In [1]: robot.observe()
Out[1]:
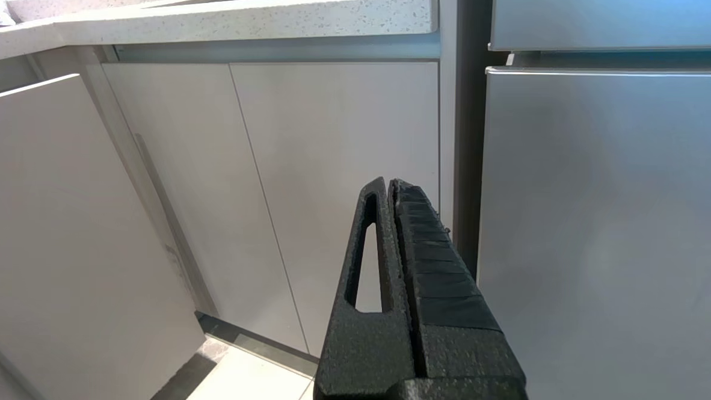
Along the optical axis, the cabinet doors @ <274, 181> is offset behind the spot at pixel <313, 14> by eight inches.
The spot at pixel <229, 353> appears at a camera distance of thirty-nine inches.
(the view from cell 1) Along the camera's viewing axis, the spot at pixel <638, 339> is fifteen inches out.
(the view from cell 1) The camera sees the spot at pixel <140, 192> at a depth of thirty-two inches.
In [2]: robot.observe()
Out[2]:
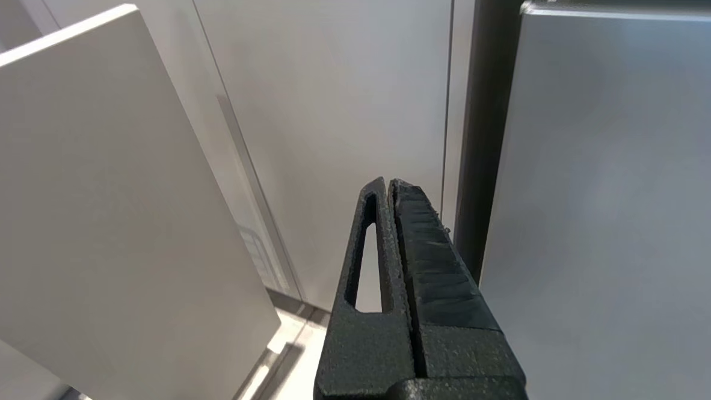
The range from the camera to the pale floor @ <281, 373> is thirty-four inches.
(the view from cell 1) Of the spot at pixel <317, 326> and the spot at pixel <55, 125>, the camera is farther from the spot at pixel <317, 326>.
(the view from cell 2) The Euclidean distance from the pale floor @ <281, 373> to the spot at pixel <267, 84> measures twenty-six inches.
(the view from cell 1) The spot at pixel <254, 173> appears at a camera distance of twenty-six inches.
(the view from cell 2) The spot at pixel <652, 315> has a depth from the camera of fourteen inches.
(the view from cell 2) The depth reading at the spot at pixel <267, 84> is nineteen inches.
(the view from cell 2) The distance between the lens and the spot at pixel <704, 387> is fifteen inches.
